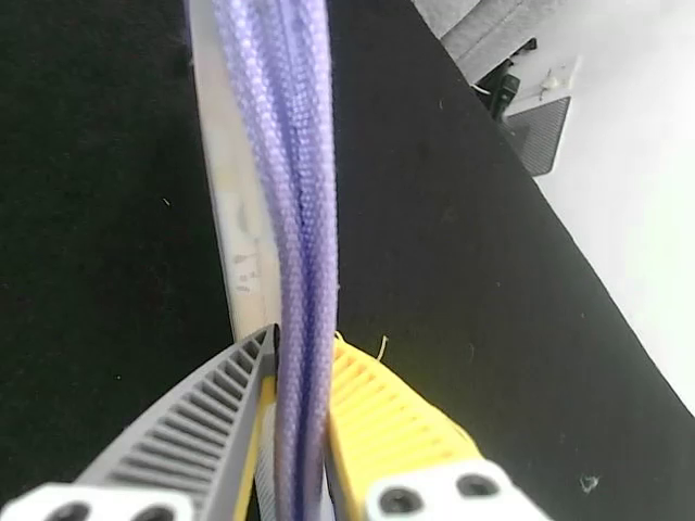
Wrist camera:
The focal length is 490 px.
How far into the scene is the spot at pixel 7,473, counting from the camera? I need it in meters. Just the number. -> 0.174
